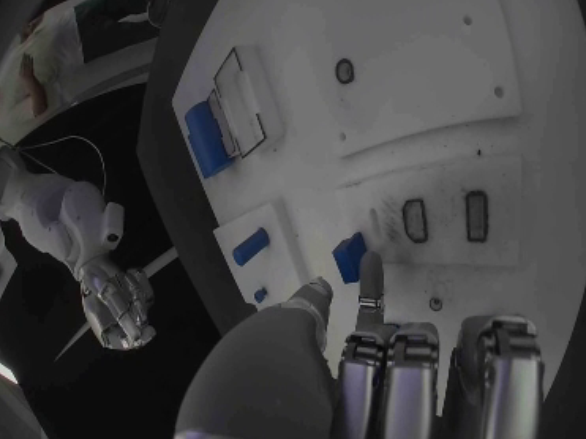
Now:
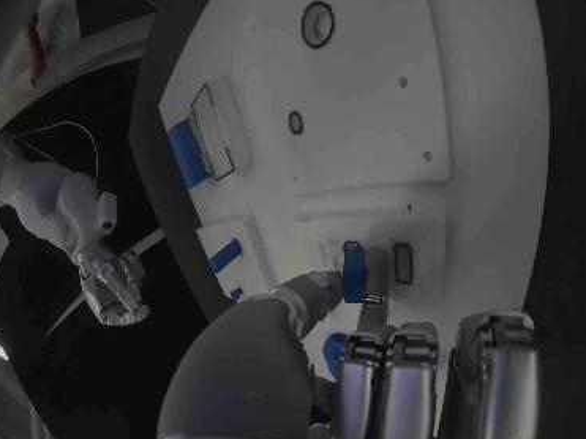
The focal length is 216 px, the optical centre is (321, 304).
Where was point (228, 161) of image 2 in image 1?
[259, 130]
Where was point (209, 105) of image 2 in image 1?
[237, 70]
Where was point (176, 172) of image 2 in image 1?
[190, 174]
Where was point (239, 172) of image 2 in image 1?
[268, 148]
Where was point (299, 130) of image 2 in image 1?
[349, 79]
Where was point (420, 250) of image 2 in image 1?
[497, 197]
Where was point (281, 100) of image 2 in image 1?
[326, 52]
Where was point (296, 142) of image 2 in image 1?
[344, 94]
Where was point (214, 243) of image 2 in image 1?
[235, 238]
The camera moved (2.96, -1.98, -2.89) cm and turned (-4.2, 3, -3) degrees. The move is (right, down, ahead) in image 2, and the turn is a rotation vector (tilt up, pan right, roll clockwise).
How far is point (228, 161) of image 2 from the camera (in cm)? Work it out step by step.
Same point in image 1: (259, 130)
Lens distortion: too large to triangulate
Depth: about 15.5 cm
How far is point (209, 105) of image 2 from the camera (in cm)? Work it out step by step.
Same point in image 1: (237, 70)
Lens distortion: too large to triangulate
Depth: about 13.0 cm
